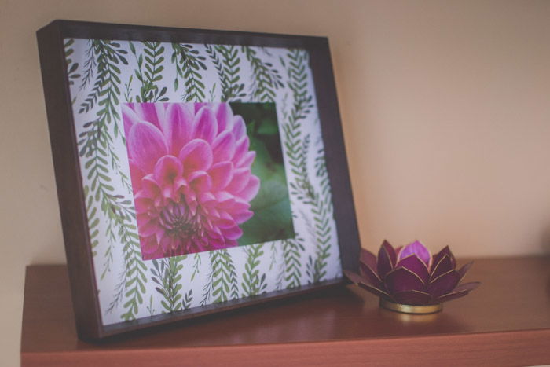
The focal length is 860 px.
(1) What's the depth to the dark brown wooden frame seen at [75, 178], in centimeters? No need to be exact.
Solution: 73
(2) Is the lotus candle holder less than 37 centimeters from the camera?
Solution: nope
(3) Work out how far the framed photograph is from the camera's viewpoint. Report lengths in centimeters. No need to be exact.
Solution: 81
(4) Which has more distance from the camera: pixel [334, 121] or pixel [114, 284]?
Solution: pixel [334, 121]
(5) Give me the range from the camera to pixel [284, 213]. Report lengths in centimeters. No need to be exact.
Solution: 86
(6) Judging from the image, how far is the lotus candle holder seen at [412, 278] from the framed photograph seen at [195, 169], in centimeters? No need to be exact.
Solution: 23
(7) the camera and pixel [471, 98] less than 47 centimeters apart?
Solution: nope
